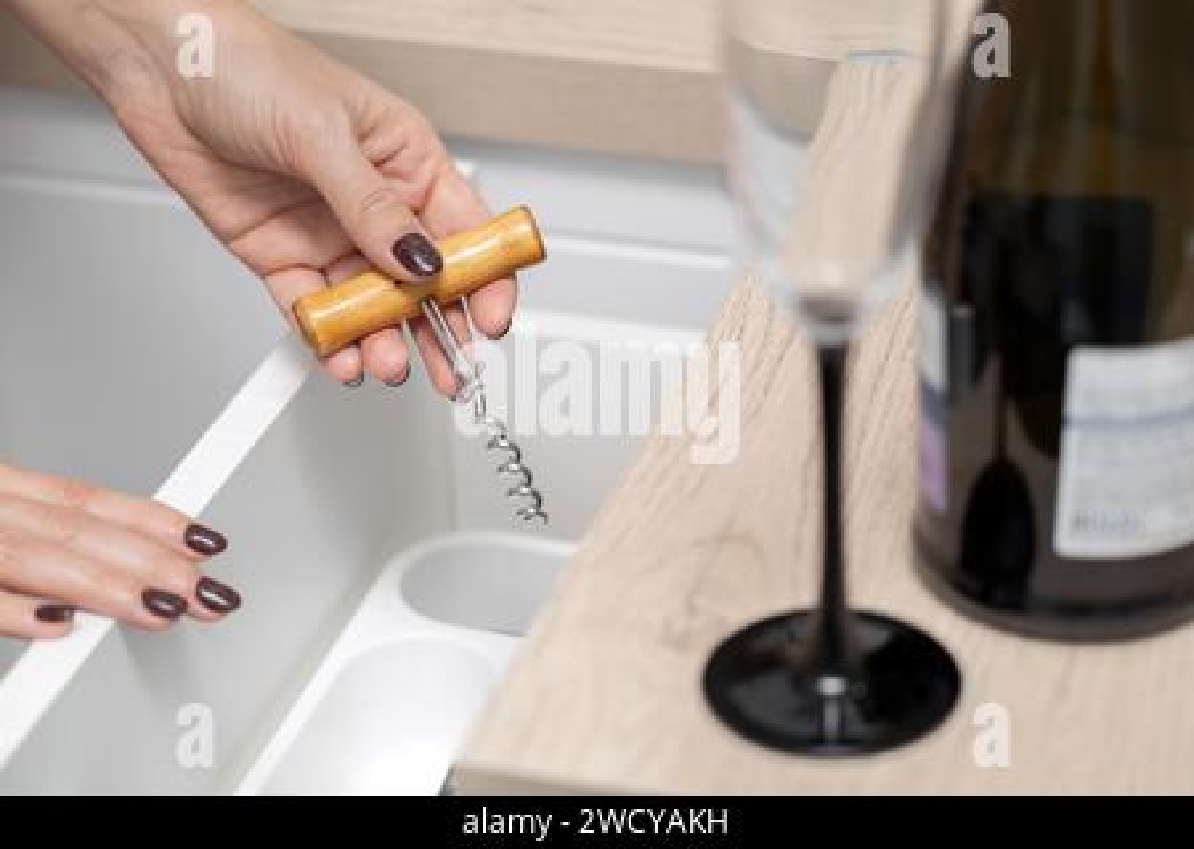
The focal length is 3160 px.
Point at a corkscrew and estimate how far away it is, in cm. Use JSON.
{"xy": [428, 301], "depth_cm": 100.5}
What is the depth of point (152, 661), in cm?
91.6
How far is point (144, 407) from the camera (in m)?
1.250
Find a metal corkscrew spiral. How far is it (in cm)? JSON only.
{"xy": [486, 420], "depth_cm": 104.7}
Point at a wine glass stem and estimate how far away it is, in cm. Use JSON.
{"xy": [834, 566], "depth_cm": 73.5}
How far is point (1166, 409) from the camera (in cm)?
73.0
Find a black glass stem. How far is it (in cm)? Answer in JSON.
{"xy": [831, 651], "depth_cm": 74.5}
